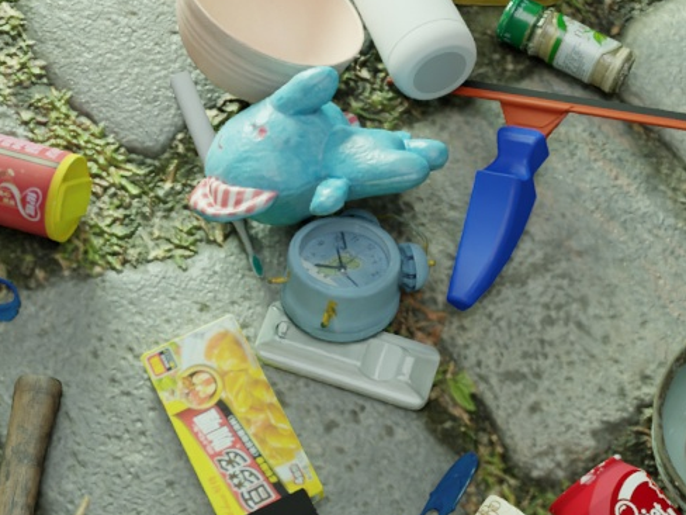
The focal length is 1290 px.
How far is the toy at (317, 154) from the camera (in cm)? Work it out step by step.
Edges: (199, 214), (438, 141)
Real span ≈ 18.0 cm
Span in the image = √((438 - 199)² + (214 - 141)²) = 250 px
Distance = focal length × real span / span in the image = 1290 × 18.0 / 250 = 92.9 cm
